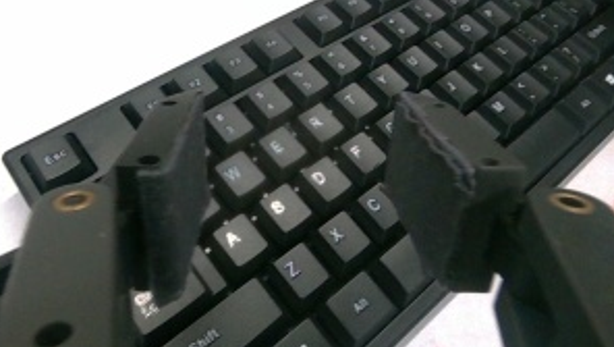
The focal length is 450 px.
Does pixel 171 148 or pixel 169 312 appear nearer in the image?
pixel 171 148

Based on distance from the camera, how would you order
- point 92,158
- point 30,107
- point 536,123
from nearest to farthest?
point 92,158
point 30,107
point 536,123

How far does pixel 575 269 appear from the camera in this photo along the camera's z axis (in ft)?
0.214

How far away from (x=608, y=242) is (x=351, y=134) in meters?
0.112

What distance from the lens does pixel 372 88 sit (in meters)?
0.185

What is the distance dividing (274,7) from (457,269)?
18.0cm

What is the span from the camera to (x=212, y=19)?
215mm

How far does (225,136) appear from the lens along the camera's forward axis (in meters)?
0.158

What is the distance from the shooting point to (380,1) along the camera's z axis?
21.0 centimetres

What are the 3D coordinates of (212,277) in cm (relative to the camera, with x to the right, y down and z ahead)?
(-2.9, 3.2, 13.6)

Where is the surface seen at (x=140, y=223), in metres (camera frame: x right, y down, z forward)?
(-0.031, 0.009, 0.080)

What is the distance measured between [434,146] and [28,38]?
185 mm

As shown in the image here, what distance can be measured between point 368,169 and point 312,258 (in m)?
0.040

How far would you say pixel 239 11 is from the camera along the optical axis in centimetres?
22.1

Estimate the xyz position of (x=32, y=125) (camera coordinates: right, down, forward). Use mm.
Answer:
(-108, -19, 167)

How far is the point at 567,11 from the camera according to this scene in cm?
23.3

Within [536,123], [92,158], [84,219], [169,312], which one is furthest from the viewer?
[536,123]

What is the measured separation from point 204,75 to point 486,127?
0.371ft

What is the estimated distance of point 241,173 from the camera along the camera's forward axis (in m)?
0.153

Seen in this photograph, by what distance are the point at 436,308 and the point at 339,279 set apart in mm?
42

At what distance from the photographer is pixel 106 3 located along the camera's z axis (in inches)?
8.17

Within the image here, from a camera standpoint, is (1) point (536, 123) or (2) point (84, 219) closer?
(2) point (84, 219)

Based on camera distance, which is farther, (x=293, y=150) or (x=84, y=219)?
(x=293, y=150)
